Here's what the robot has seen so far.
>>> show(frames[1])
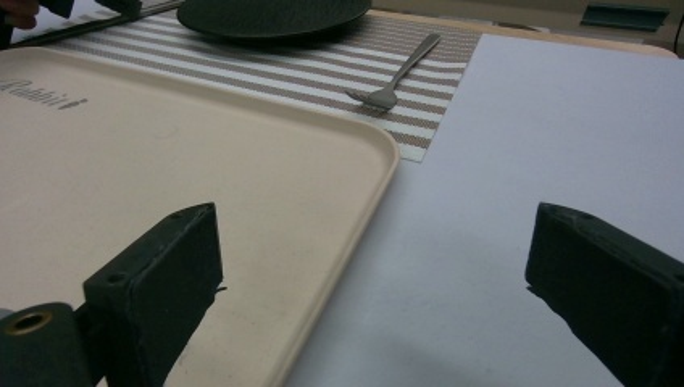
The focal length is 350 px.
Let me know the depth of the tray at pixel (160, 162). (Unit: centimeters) 21.3 cm.
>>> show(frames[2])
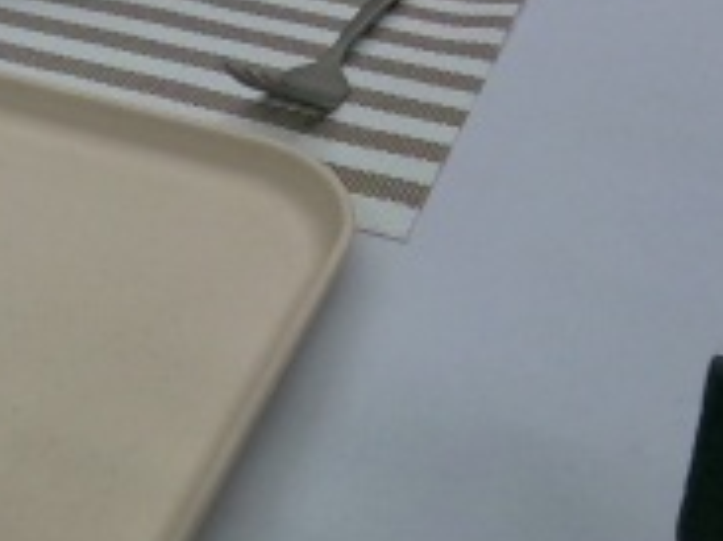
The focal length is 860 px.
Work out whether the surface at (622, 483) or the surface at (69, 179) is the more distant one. The surface at (69, 179).
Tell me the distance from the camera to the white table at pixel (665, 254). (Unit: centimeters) 23.2 cm.
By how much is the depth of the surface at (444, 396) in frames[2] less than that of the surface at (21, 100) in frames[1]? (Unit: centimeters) 8.7 cm.
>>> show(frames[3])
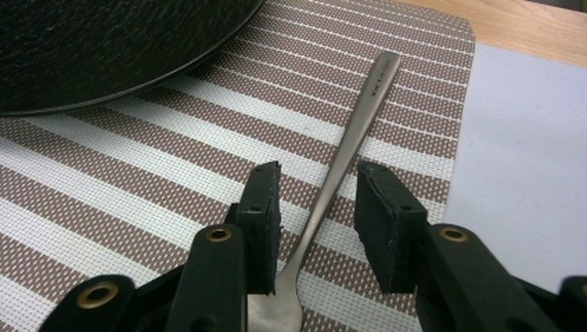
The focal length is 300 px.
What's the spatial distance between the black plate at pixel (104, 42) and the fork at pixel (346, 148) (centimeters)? 14.0 cm.
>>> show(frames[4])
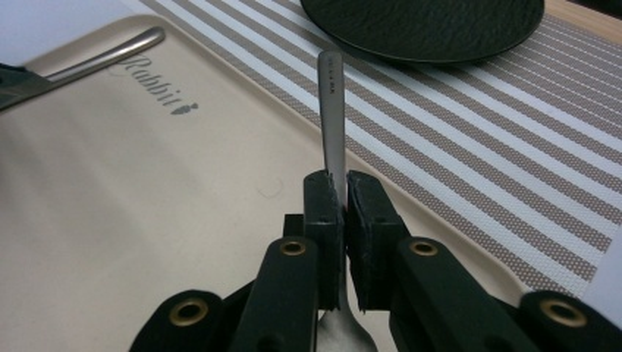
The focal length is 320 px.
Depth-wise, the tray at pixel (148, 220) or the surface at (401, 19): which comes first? The tray at pixel (148, 220).
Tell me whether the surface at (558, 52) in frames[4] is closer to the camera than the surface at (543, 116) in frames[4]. No.
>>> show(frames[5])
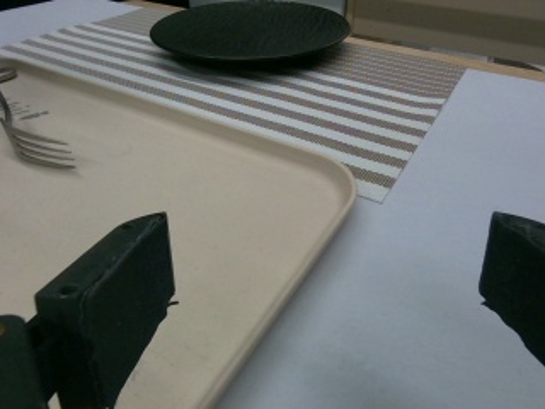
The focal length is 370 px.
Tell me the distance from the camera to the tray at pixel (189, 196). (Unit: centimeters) 20.8 cm.
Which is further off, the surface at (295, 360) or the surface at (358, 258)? The surface at (358, 258).
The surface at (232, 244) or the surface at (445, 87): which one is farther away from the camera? The surface at (445, 87).
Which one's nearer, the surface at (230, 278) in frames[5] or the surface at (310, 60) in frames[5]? The surface at (230, 278) in frames[5].
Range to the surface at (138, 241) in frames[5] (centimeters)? 8.1 cm.
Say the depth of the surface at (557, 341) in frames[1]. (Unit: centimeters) 13.5 cm.
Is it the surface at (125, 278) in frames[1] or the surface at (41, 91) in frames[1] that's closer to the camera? The surface at (125, 278) in frames[1].
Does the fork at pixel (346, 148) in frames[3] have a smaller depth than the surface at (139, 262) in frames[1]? No.
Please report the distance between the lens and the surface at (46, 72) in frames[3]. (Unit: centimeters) 14.3 cm.
